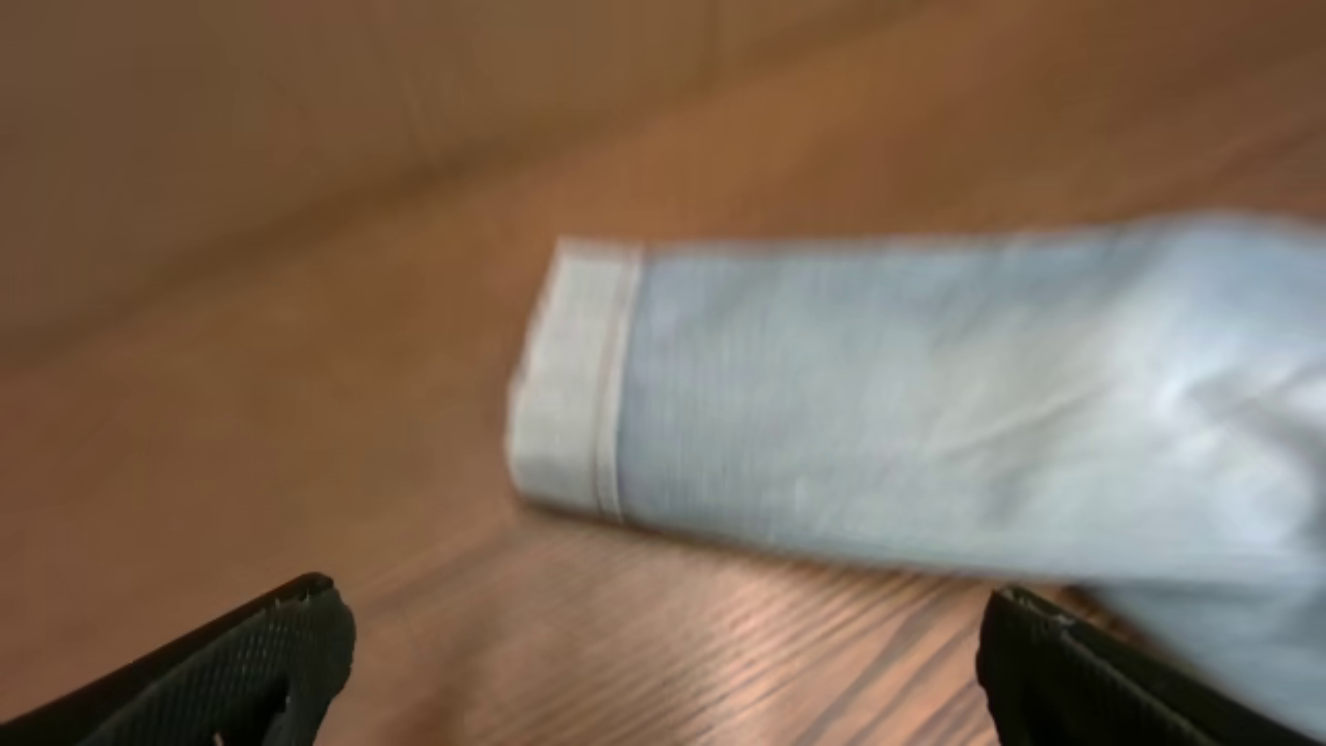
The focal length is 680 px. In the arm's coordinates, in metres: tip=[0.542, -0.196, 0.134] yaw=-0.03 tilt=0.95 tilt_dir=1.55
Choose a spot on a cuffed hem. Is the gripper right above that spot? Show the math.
Cuffed hem: at (568, 376)
Spot straight below the gripper: (663, 682)
Offset right in the image: about -0.033 m
Offset up in the image: about 0.091 m
Image right, in the arm's axes = (cos(yaw), sin(yaw)) = (cos(-0.03), sin(-0.03)) = (1.000, -0.030)
Image up, in the arm's axes = (-sin(yaw), cos(yaw)) = (0.030, 1.000)
Move = offset right * image right + offset up * image up = -0.033 * (1.000, -0.030) + 0.091 * (0.030, 1.000) = (-0.030, 0.092) m
Target = tip + move = (0.542, -0.196) + (-0.030, 0.092) = (0.512, -0.104) m
Length of the move = sqrt((-0.030)^2 + 0.092^2) = 0.097 m
Lined up (within 0.02 m)? 0.097 >= 0.02, so no
